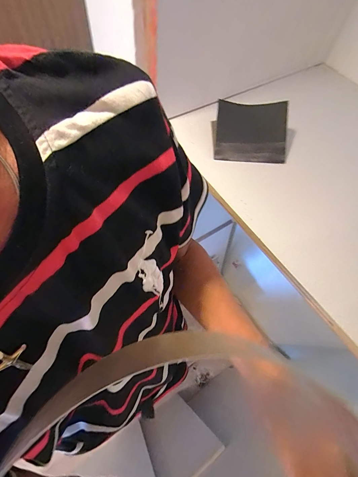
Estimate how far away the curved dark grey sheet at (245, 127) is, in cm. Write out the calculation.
Edges: (211, 129), (287, 129)
Real size ≈ 14.2 cm
Apparent size = 287 - 211 = 76 px
Focal length ≈ 250 px
Distance = focal length * real size / apparent size = 250 * 14.2 / 76 = 46.7 cm
